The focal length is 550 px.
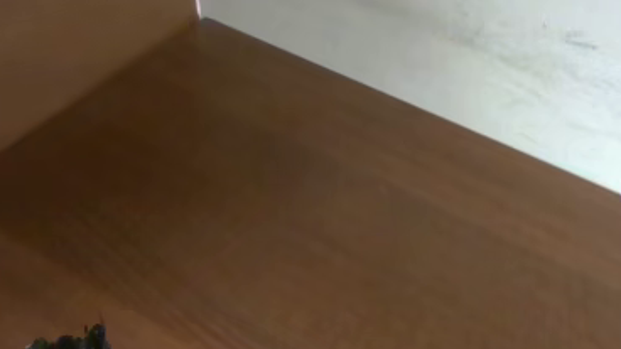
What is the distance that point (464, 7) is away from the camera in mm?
614

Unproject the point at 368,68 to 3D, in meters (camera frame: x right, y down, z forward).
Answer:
(0.081, -0.145, 0.745)

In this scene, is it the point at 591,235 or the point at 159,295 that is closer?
the point at 159,295

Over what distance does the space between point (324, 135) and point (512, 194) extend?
0.242 meters

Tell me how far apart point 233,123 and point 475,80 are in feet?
1.001

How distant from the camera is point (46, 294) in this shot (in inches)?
20.92

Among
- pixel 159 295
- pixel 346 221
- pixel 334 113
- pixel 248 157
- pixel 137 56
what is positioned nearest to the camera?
pixel 159 295

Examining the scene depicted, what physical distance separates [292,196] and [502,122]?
28.5 cm

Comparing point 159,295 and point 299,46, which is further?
point 299,46

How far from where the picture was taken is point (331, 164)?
2.162 ft

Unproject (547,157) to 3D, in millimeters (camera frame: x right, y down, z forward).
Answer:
(305, -22, 675)

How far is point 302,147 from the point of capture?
67.7 centimetres

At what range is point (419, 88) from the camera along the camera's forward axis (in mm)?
719

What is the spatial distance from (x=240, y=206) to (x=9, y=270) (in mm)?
222

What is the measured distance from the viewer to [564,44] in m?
0.575

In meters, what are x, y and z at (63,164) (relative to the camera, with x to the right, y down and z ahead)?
(-0.270, -0.011, 0.641)

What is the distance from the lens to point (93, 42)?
0.707 metres

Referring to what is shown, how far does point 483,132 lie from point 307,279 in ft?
1.047

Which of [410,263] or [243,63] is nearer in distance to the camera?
[410,263]

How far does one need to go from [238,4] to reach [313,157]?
0.924 ft

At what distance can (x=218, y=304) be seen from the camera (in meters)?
0.530

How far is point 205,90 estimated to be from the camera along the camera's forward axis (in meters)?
0.739

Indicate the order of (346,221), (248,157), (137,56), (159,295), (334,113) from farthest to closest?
(137,56)
(334,113)
(248,157)
(346,221)
(159,295)
